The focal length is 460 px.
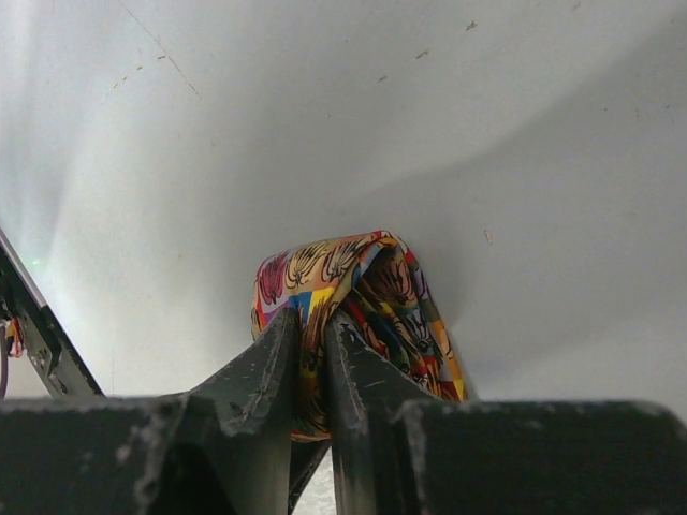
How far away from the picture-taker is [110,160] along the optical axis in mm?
257

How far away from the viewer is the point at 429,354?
0.155 metres

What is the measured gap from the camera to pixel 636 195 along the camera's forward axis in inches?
4.59

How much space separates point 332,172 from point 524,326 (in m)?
0.082

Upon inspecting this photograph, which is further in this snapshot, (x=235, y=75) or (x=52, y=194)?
(x=52, y=194)

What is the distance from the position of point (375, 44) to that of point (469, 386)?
0.117 metres

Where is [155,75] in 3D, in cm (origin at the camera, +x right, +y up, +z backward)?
(-8.8, 8.5, -21.0)

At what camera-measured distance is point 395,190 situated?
155 mm

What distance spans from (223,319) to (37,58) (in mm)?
204

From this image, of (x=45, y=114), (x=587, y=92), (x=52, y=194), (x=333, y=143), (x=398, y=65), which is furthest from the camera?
(x=52, y=194)

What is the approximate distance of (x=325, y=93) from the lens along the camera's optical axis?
159 mm

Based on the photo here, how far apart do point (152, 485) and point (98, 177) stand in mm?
287

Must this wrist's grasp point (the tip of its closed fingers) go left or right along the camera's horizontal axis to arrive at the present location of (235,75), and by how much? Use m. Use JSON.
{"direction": "left", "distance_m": 0.031}

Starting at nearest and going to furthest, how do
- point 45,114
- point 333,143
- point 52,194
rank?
point 333,143, point 45,114, point 52,194

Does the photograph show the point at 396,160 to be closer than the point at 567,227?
No

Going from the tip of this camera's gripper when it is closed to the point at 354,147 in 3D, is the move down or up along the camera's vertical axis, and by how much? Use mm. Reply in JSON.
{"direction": "up", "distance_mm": 56}

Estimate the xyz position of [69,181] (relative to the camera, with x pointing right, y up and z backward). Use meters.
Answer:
(-0.185, 0.051, -0.298)

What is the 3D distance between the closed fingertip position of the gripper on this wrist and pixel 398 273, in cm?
3.2

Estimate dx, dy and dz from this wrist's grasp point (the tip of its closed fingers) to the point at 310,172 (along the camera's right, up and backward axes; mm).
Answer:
(-1, 50, -25)

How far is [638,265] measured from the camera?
12.1cm

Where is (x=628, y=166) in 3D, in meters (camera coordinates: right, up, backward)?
(0.069, 0.022, -0.116)

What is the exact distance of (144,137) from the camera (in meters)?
0.230

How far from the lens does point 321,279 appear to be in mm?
135

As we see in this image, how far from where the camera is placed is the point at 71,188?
300mm

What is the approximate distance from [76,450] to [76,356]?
446mm

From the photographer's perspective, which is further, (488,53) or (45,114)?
(45,114)

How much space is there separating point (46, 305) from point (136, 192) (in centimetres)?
24.9
